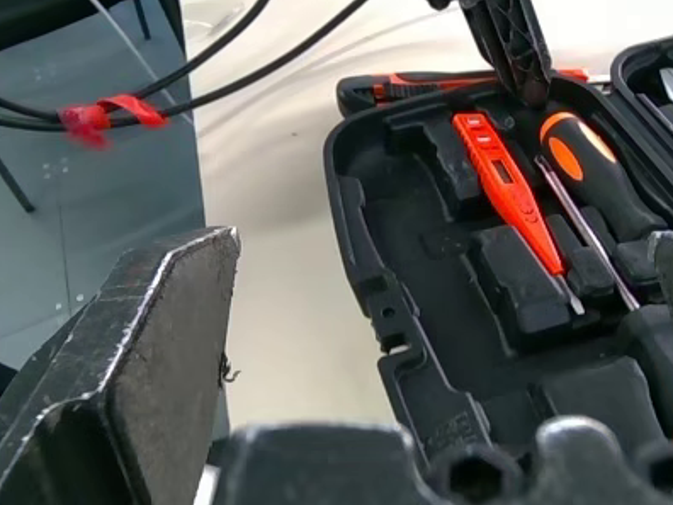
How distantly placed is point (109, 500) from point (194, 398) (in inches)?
0.64

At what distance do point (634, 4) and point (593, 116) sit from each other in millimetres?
197

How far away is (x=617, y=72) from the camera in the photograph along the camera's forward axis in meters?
0.26

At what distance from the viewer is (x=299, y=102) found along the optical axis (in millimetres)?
365

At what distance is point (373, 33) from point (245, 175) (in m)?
0.14

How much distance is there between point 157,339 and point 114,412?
1.0 centimetres

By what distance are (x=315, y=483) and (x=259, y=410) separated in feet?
0.60

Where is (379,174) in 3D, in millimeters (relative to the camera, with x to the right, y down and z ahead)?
(17, -31, 269)

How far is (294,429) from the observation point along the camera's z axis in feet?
0.18

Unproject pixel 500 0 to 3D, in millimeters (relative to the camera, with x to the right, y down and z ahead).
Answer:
(67, -103, 269)

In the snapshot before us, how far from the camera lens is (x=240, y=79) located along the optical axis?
391 mm

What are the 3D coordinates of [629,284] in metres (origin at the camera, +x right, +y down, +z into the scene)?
(0.088, 0.010, 0.196)

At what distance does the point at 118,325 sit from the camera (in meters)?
0.07

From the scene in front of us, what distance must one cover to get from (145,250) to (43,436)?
0.03 meters

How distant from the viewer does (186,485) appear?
76 millimetres

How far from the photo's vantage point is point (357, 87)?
1.012ft

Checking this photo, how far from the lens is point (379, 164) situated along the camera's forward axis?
0.893 ft

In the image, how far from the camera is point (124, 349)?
66 mm
